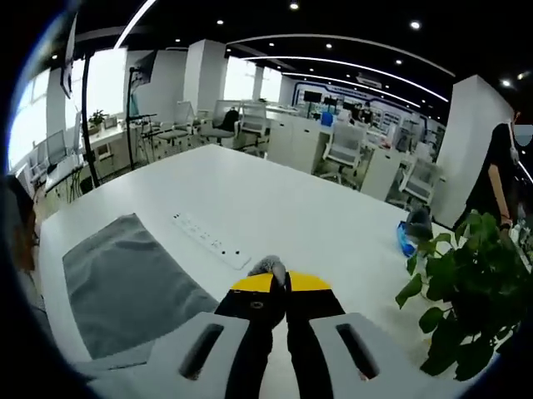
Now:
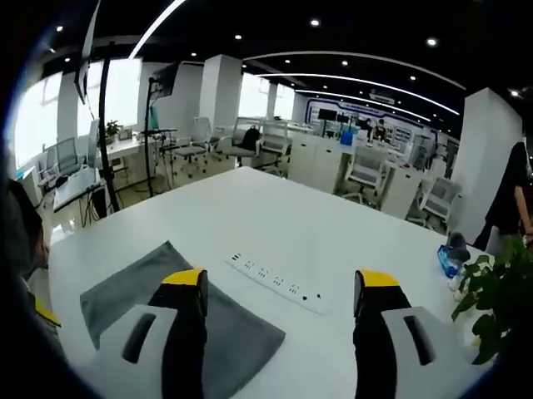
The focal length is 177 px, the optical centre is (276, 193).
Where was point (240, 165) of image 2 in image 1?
[220, 146]
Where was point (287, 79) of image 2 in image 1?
[273, 62]
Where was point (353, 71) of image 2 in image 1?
[338, 53]
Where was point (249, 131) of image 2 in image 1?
[229, 113]
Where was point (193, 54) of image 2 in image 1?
[177, 40]
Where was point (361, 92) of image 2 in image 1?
[348, 75]
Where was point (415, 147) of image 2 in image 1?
[398, 129]
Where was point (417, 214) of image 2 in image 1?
[398, 196]
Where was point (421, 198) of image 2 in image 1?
[402, 179]
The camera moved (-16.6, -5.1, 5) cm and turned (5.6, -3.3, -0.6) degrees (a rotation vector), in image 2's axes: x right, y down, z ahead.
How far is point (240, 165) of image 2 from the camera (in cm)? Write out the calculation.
Same point in image 1: (220, 146)
Lens distortion: small
Corrected for the turn = (220, 146) rotated by (-5.6, 3.3, 0.6) degrees = (232, 164)
Parallax in x = 232 - 240 = -8 px, too small to triangulate
Depth ~ 270.8 cm
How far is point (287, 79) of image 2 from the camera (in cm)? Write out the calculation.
Same point in image 1: (273, 62)
Lens distortion: too large to triangulate
Depth ~ 554.0 cm
